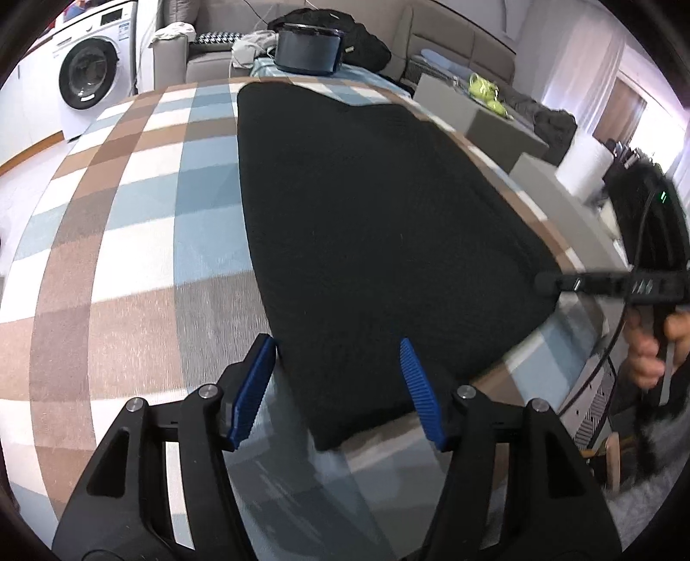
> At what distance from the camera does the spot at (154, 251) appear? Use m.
About 0.165 metres
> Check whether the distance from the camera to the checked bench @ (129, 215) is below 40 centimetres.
Yes
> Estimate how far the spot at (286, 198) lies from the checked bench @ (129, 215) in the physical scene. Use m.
About 0.143 metres
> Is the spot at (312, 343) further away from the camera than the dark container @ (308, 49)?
No
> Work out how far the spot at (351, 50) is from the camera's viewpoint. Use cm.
About 125.5 centimetres
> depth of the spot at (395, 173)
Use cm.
About 25.8 centimetres
